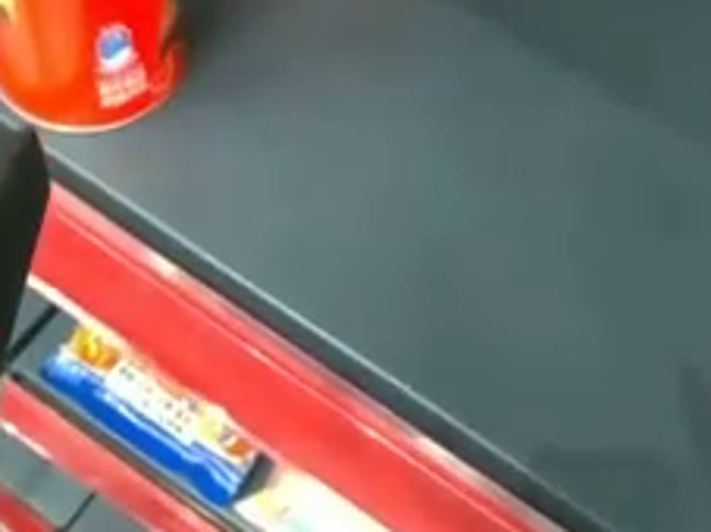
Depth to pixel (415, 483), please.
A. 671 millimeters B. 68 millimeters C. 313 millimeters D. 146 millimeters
C
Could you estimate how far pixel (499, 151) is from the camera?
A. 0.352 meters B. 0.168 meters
A
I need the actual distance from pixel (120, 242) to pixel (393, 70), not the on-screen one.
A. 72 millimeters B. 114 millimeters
B
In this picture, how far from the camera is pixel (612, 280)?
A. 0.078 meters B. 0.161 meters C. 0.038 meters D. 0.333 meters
D
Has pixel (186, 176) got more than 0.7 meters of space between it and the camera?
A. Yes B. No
B
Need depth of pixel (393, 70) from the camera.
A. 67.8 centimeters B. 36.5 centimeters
B
